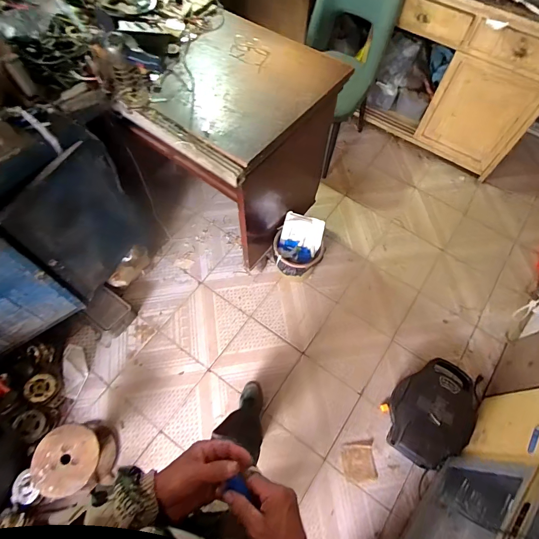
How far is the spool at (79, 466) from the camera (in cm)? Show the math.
Edges: (31, 460), (117, 460)
Real span ≈ 30.3 cm
Apparent span = 117 - 31 = 86 px
Focal length ≈ 340 px
Distance from the camera = focal length * real span / apparent span = 340 * 30.3 / 86 = 119.8 cm
